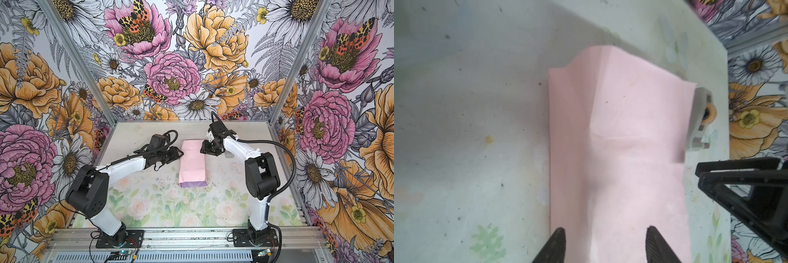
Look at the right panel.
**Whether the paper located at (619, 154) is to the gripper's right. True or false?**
true

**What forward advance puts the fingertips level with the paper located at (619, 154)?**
I'd say 2.0in.

